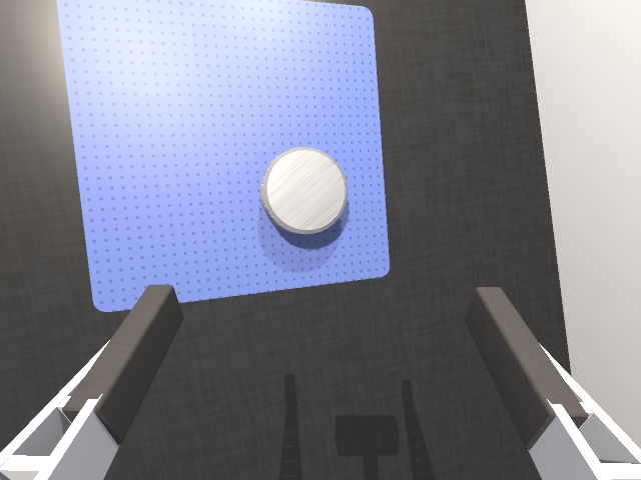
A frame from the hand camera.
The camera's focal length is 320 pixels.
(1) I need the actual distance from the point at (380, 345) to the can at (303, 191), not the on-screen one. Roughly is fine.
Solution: 201 mm
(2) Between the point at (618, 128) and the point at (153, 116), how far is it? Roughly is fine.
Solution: 642 mm
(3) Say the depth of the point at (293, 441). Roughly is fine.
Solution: 347 mm
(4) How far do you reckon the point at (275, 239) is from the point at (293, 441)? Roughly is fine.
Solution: 223 mm
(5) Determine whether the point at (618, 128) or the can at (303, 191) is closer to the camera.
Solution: the can at (303, 191)
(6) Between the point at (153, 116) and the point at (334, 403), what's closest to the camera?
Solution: the point at (153, 116)
